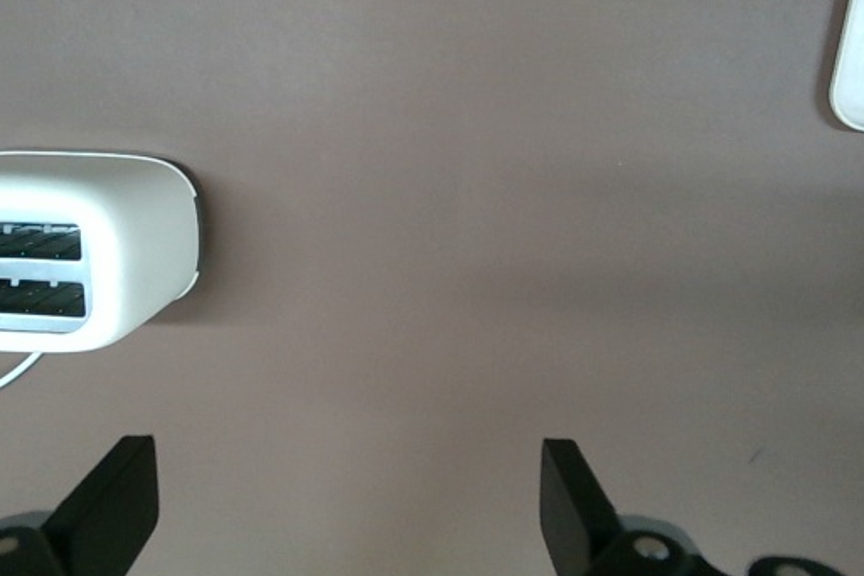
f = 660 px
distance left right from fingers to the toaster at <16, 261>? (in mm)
left 260
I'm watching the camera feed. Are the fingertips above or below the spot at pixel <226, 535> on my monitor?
Above.
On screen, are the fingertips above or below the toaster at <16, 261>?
Below.
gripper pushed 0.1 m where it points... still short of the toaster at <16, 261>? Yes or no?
Yes.
